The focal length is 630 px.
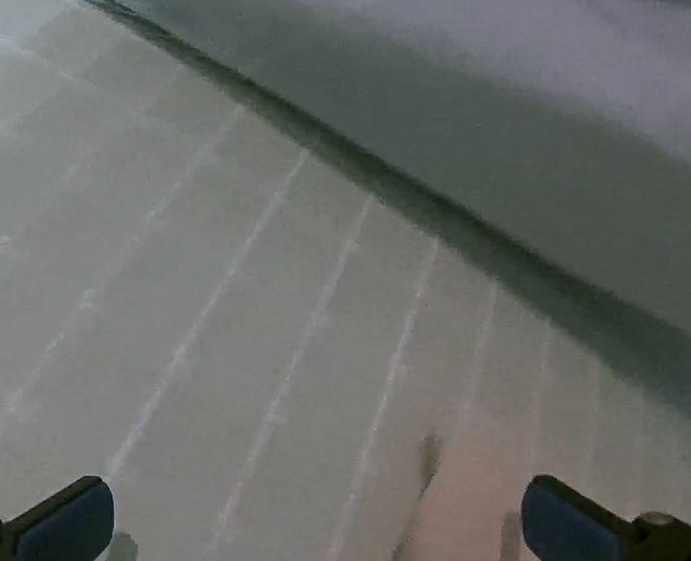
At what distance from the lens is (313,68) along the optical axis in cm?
26.9

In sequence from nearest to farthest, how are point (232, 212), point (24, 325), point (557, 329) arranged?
1. point (24, 325)
2. point (232, 212)
3. point (557, 329)

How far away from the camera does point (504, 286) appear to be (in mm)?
315

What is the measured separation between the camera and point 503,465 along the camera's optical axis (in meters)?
0.251

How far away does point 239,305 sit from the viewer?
0.234m

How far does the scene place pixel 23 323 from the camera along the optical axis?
187mm

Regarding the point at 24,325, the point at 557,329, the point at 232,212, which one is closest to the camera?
the point at 24,325

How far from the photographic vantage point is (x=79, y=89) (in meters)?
0.254

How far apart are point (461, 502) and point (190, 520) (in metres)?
0.107

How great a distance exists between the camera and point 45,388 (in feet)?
0.590

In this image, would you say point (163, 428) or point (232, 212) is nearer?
point (163, 428)

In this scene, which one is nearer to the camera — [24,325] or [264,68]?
[24,325]

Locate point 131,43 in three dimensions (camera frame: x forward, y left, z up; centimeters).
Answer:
(28.4, 10.5, 12.0)

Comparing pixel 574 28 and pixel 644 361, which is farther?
pixel 644 361

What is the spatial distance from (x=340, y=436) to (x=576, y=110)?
159mm

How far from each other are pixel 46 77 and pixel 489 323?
0.238 meters

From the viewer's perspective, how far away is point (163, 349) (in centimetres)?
20.8

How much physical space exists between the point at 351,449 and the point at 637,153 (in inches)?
6.58

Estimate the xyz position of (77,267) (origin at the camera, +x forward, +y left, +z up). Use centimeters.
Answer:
(20.9, 9.5, 0.6)

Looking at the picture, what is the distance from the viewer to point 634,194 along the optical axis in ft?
0.829

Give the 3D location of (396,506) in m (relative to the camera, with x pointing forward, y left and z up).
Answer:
(0.217, -0.019, -0.082)

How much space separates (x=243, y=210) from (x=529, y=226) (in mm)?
135

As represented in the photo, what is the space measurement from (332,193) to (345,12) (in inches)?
3.43
